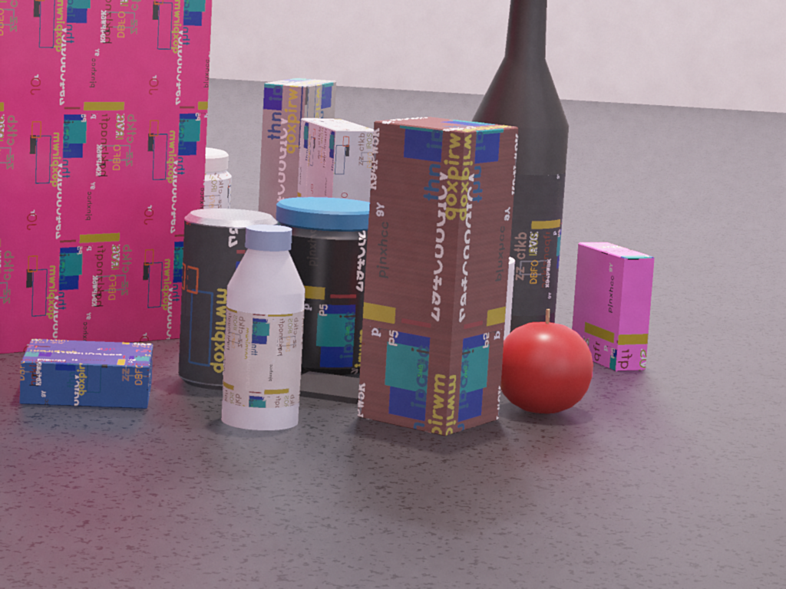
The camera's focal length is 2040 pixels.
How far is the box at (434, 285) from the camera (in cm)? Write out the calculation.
Actual span ≈ 20.8 cm
Edges: (425, 431), (446, 119)
Span in the image = √((446 - 425)² + (431 - 119)²) = 313 px
Depth = focal length × actual span / span in the image = 2040 × 20.8 / 313 = 135.6 cm
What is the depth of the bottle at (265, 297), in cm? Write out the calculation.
Actual span ≈ 13.5 cm
Edges: (258, 430), (269, 224)
Span in the image = √((269 - 258)² + (430 - 224)²) = 206 px
Depth = focal length × actual span / span in the image = 2040 × 13.5 / 206 = 133.7 cm
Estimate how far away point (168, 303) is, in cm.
160.5
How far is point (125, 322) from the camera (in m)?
1.584
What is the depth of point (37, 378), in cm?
136.9
